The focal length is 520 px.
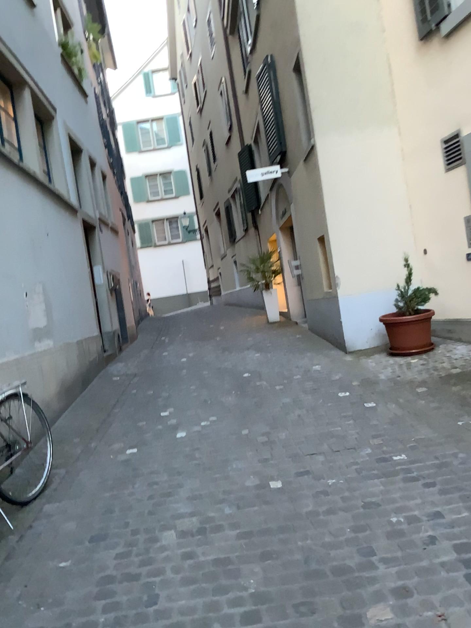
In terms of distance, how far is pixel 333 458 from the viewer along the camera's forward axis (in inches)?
132

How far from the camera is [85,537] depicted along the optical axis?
2758mm

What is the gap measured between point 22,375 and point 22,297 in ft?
2.21

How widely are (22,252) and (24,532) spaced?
2512 mm

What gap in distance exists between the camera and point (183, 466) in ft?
11.8

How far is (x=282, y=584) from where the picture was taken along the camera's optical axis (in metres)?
2.15

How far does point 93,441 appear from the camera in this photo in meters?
4.42

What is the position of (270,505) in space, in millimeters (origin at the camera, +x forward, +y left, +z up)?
(2836, -193, -1077)

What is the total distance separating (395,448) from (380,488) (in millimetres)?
560

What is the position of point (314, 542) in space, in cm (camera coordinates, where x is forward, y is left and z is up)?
(242, -37, -109)

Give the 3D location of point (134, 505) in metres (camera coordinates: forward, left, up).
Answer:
(3.06, 0.58, -1.16)

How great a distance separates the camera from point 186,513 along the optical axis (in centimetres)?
288

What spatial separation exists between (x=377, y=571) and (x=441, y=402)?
225 cm

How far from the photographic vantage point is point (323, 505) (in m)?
2.75

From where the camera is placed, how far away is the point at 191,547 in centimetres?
252

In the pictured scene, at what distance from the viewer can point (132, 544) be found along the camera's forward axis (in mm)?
2619
